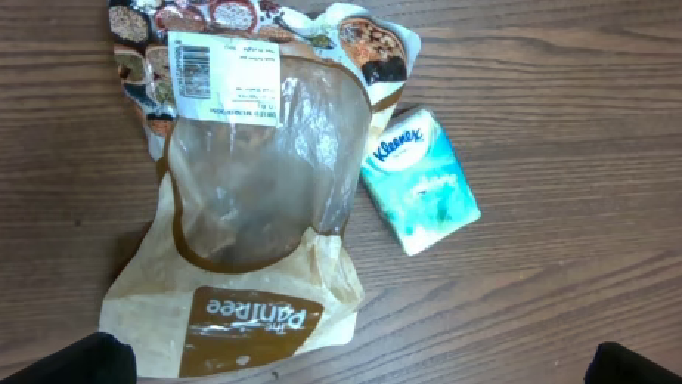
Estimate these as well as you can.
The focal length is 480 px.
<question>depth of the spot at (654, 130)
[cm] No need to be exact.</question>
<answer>about 33 cm</answer>
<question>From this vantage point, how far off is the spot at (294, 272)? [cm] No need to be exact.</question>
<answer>about 25 cm</answer>
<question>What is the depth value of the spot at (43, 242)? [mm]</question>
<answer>about 272 mm</answer>
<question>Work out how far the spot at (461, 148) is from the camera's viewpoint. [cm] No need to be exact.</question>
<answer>about 31 cm</answer>
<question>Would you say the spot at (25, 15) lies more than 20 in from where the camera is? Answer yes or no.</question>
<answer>no</answer>
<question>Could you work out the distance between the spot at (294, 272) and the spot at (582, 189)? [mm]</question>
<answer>about 215 mm</answer>
